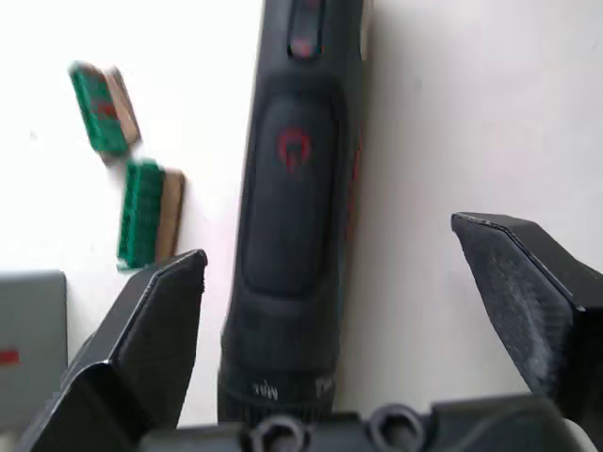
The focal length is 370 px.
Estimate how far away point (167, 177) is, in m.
0.152
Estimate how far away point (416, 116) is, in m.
0.115
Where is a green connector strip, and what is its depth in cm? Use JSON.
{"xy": [141, 212], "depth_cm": 14.7}
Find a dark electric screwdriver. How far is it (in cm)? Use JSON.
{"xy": [281, 330], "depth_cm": 9.6}
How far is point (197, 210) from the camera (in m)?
0.150
